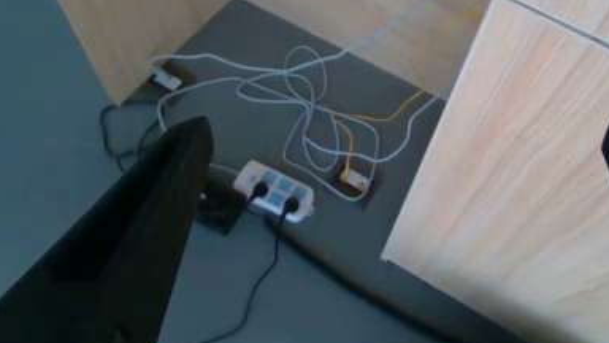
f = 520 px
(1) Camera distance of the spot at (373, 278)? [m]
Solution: Depth: 1.02 m.
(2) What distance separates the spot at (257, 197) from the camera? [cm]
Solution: I'd estimate 106 cm.
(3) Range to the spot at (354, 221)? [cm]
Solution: About 107 cm from the camera.
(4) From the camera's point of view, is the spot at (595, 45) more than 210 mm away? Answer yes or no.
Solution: yes
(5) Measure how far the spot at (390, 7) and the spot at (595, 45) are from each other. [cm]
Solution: It comes to 69 cm.
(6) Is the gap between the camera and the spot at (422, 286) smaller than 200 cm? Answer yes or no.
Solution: yes
